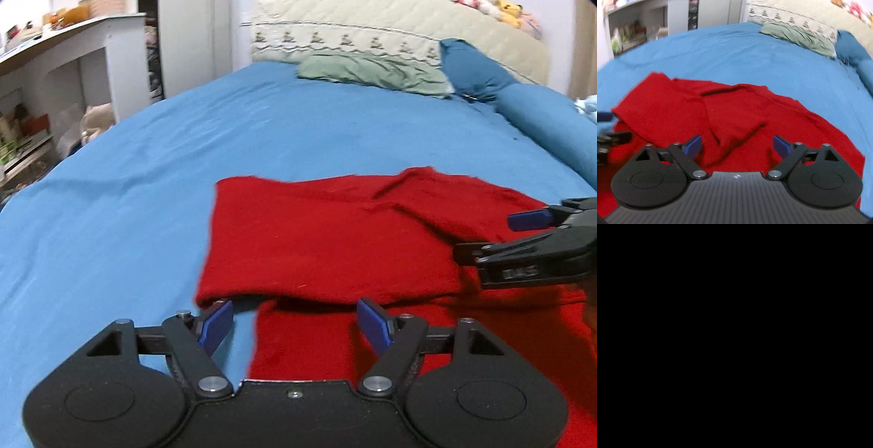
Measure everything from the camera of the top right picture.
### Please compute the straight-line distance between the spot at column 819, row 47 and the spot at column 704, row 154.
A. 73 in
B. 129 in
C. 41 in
C

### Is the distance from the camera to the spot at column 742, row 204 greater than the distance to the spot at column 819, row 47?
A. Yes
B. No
B

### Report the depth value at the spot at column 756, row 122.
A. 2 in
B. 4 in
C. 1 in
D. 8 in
D

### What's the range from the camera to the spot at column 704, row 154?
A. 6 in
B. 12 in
A

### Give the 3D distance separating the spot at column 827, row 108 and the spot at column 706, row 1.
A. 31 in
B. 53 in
B

